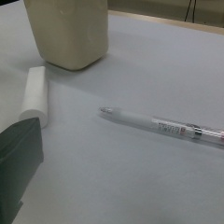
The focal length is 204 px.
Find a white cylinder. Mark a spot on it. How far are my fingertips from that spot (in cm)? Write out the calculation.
Where the fingertips would meet: at (131, 123), depth ≈ 11.2 cm
White cylinder: at (34, 93), depth ≈ 19.5 cm
Ahead = object depth - fingertip depth = 19.5 - 11.2 = 8.3 cm
Right of the fingertips ≈ -8.7 cm
Down from the fingertips ≈ -2.4 cm
Distance = √(ahead² + right² + down²) = √(8.3² + (-8.7)² + (-2.4)²) = 12.3 cm
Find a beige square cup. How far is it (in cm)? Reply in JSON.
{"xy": [68, 28], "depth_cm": 22.6}
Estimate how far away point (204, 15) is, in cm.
134.2
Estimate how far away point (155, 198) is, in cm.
13.7
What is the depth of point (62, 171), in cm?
15.5
